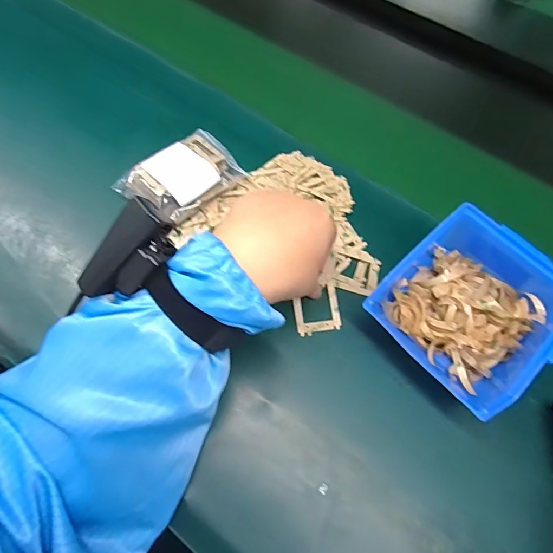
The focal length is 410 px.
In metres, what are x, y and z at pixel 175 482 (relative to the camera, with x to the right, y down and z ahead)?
(-0.070, 0.142, 0.301)

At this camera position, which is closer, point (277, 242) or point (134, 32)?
point (277, 242)

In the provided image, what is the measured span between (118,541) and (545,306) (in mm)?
374

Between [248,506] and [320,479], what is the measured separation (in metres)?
0.06

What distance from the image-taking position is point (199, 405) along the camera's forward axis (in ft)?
0.89

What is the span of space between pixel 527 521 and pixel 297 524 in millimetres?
168

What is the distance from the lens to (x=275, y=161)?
1.458ft

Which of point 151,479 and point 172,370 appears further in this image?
point 151,479

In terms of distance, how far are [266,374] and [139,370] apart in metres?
0.13

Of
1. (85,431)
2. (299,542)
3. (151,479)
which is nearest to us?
(85,431)

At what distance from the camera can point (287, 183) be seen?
0.43m

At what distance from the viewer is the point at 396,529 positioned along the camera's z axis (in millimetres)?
317

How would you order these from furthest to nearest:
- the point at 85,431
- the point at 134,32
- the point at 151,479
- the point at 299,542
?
1. the point at 134,32
2. the point at 299,542
3. the point at 151,479
4. the point at 85,431

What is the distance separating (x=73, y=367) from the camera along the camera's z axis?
25.6 centimetres

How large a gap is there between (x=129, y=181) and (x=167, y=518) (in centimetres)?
28.9

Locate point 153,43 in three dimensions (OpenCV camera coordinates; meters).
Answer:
(-0.206, -0.388, 0.656)

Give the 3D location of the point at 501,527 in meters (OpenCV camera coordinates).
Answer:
(0.165, 0.182, 0.320)

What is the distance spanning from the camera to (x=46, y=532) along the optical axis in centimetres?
25.6

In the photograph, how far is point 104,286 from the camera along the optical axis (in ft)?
0.87

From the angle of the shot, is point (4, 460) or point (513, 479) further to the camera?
point (513, 479)

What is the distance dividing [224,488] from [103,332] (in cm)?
15.8

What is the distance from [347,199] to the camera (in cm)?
42.9

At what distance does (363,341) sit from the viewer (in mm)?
373
